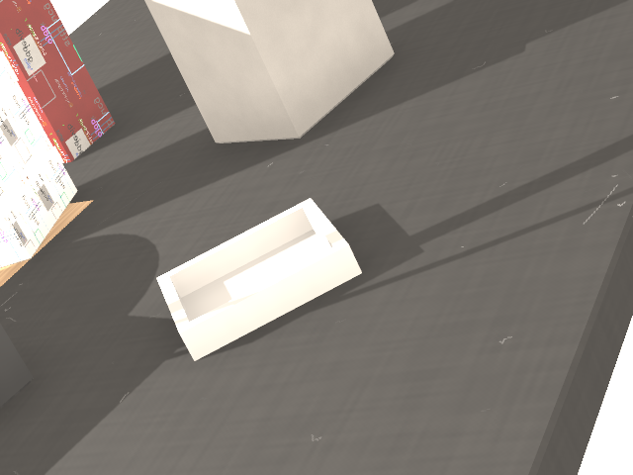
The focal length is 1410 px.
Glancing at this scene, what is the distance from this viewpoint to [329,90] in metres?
0.933

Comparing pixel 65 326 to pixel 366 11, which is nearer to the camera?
pixel 65 326

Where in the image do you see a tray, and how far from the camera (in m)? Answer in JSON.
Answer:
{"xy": [253, 269], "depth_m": 0.763}

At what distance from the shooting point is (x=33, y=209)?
94.8 centimetres

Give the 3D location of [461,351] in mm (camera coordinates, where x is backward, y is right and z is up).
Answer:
(-609, 63, -49)

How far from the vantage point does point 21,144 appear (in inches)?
37.64

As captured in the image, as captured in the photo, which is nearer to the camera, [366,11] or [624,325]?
[624,325]

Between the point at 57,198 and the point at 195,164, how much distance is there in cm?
10.3

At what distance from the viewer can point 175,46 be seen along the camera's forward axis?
3.072 ft

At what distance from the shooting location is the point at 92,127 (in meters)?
1.096

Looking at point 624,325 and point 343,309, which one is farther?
point 343,309

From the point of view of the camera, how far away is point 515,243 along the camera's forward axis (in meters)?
0.672

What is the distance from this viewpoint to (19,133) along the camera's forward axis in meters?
0.958

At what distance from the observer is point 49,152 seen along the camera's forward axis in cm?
98.8

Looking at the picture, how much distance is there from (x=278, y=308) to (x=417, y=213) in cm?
9.6

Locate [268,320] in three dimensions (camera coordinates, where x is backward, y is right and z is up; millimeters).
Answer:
(-708, -24, -41)

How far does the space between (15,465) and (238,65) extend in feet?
1.073

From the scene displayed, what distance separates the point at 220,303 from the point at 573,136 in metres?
0.207
